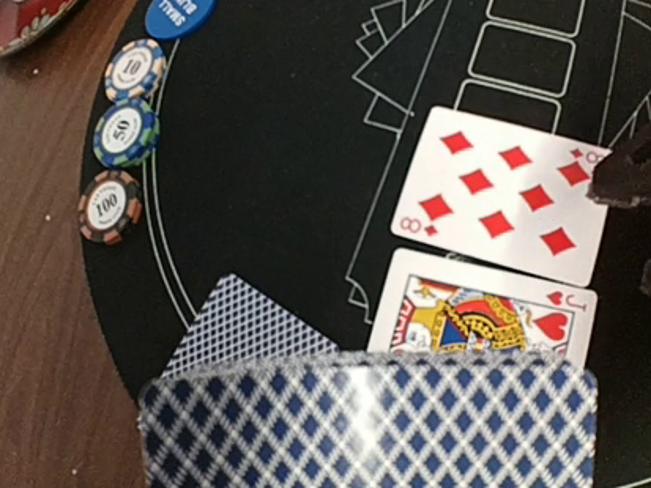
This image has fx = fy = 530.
I want to know how far the blue button disc at (180, 5) is from the camera. Tell me briefly. Maybe 29.0 centimeters.
For this image, determine the depth of the point at (481, 87). Tell me briefly. Depth: 22.6 centimeters.
Depth estimate for the point at (445, 304), please. Tell me briefly. Estimated at 20.5 centimeters.
Please determine whether the point at (22, 85) is closer to the camera than the point at (54, 465). Write 1 for yes and 0 for no. 0
Which is farther out, the point at (330, 172) or the point at (95, 122)? Answer in a sentence. The point at (95, 122) lies farther out.
How far does the camera sit from the point at (226, 106)? Tell me briefly. About 26.4 centimeters.
How far would I have to move to get from the point at (54, 465) to the blue button disc at (180, 5) in a straight line? Tell me briefly. Close to 27.1 centimeters.
I'm wondering how far the point at (226, 106) is from the point at (95, 122). Tell me briefly. approx 9.0 centimeters
